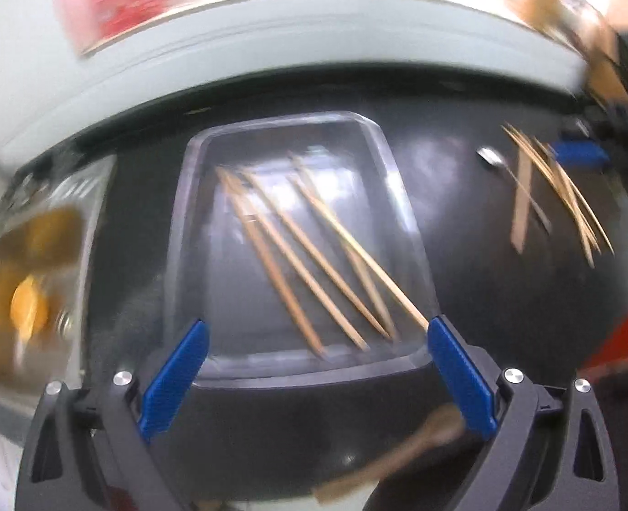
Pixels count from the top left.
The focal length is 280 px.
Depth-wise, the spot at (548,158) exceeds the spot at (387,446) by 14.7 centimeters.
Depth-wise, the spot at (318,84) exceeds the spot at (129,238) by 10.9 centimeters.
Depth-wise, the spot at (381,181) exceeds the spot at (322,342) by 4.3 centimeters.
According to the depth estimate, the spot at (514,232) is 27.9 centimeters from the camera.
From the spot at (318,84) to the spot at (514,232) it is 36.4 centimeters.
